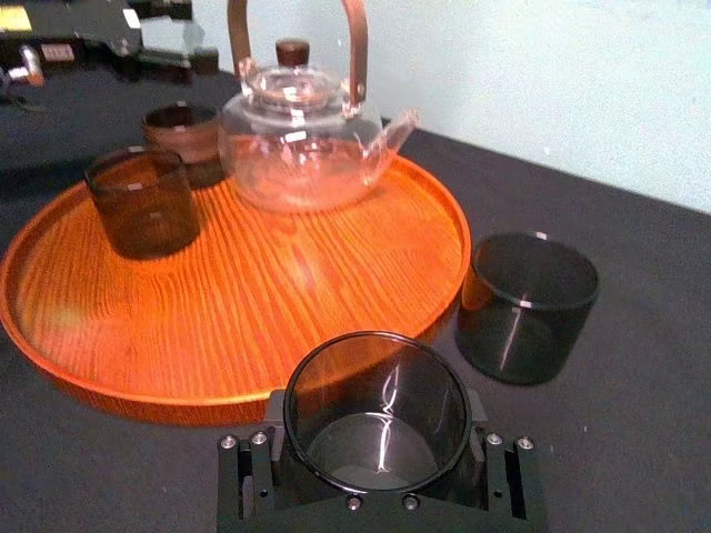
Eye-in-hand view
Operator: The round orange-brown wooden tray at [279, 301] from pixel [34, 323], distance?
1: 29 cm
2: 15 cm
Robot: 2
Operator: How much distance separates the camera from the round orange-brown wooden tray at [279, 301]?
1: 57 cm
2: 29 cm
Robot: 2
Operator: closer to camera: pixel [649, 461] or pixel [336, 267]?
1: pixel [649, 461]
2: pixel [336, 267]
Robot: 1
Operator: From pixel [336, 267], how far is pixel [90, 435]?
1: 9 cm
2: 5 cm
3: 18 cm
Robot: 3
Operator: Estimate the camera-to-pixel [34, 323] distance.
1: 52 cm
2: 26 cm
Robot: 2
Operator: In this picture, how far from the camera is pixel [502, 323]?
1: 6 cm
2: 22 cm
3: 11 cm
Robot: 2
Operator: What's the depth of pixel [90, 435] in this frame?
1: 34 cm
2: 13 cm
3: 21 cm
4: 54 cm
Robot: 3
